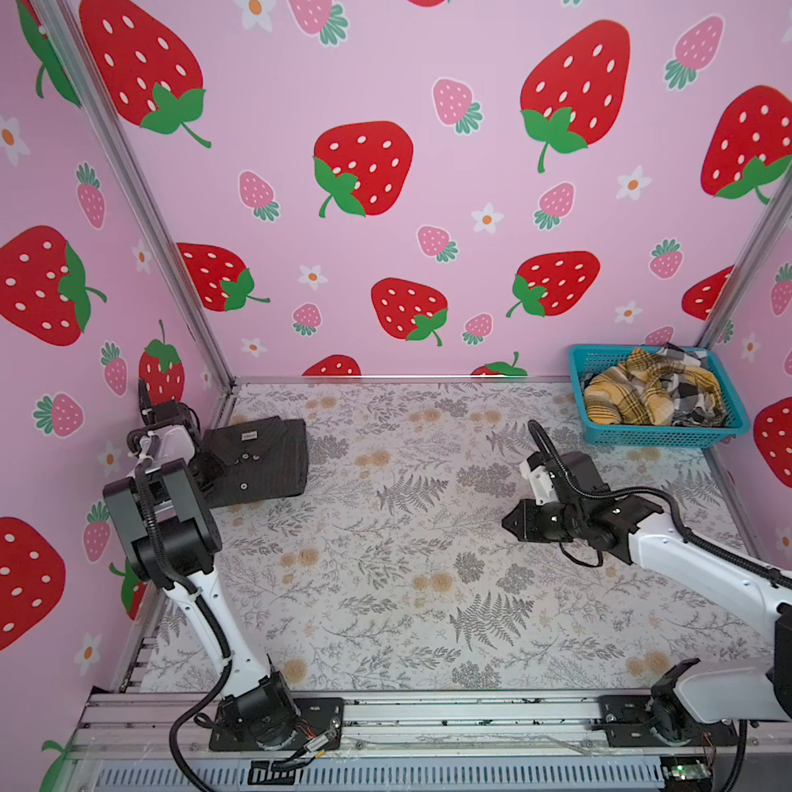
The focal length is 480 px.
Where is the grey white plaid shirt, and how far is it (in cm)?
(692, 406), 101.5 cm
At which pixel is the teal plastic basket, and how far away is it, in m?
(602, 435), 1.055 m
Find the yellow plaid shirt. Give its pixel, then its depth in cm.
(631, 393), 105.6 cm
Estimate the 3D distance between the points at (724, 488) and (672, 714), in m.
0.60
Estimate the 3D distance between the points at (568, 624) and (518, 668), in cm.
12.1
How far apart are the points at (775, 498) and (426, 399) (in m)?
0.76
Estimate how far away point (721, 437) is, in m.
1.04
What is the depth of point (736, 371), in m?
1.09
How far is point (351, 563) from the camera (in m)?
0.93
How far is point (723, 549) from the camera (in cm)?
51.6
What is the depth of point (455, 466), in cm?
107.1
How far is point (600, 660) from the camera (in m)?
0.82
